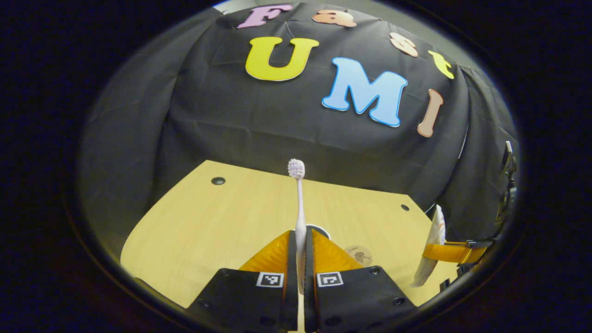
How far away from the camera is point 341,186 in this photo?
698 millimetres

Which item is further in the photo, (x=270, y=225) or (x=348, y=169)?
(x=348, y=169)

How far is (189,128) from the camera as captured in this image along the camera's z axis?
58.3 centimetres

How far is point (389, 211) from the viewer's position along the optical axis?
1.805ft

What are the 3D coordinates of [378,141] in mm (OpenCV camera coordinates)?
(383, -156, 609)

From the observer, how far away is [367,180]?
0.703 meters

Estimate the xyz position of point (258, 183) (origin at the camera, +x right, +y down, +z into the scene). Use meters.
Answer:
(-0.155, 0.057, 0.579)

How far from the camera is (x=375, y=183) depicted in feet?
2.328

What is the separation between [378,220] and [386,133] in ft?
1.461

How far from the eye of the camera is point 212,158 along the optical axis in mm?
680

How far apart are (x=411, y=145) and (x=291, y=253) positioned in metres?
0.798

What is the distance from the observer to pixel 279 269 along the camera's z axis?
0.238 feet

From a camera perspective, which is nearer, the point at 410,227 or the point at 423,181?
the point at 410,227

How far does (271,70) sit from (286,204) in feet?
2.051

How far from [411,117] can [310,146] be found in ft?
1.834

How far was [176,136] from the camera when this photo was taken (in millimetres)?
589
